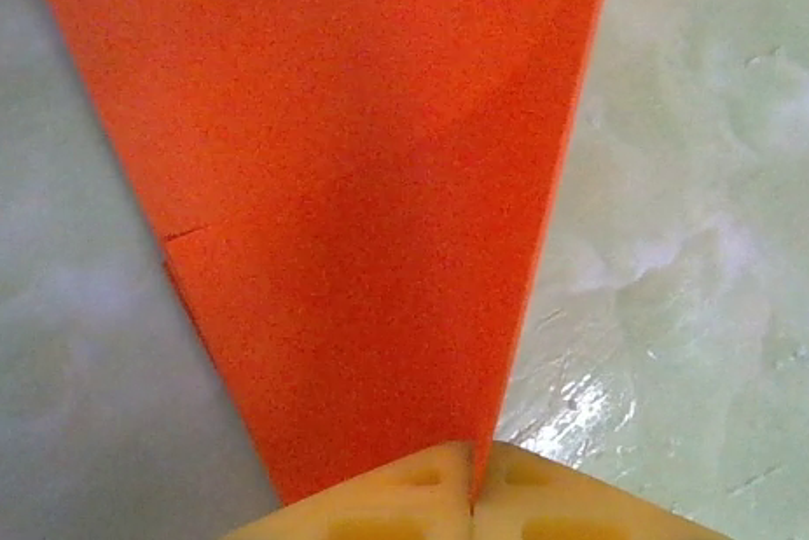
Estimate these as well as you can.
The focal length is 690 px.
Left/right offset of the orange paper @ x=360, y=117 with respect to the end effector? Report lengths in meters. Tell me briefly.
0.016 m left, roughly.
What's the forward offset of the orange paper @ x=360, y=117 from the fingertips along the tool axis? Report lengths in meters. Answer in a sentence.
That'd be 0.022 m.
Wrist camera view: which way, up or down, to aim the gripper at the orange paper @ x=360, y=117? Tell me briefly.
Up from the camera's view.
